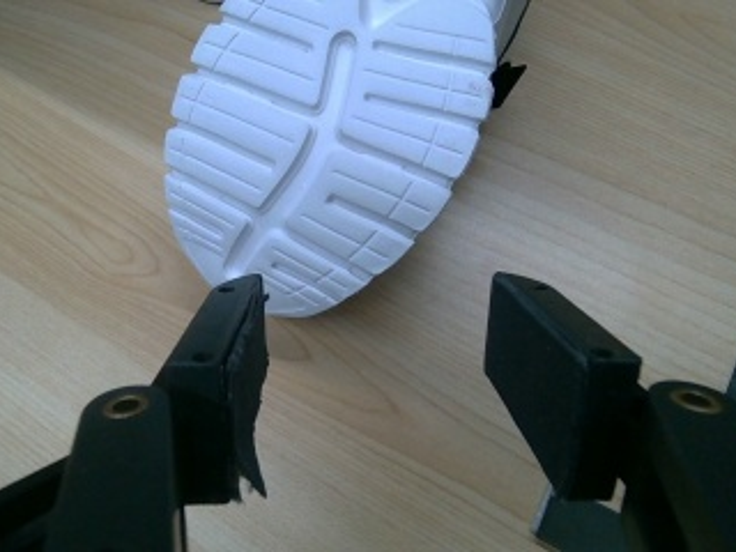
the spot at pixel <81, 194> to the spot at pixel <484, 189> dist (millimetres) ... 184
depth of the spot at pixel <610, 47> (millimetres) ... 250
further back: the spot at pixel <516, 86> or the spot at pixel <608, 392> ... spot at pixel <516, 86>
depth at the spot at pixel <484, 189> (millimetres) ... 225
the spot at pixel <638, 77> distance from viewpoint (millimetres) ... 244
the spot at pixel <81, 194> z-depth (millimetres) ... 224
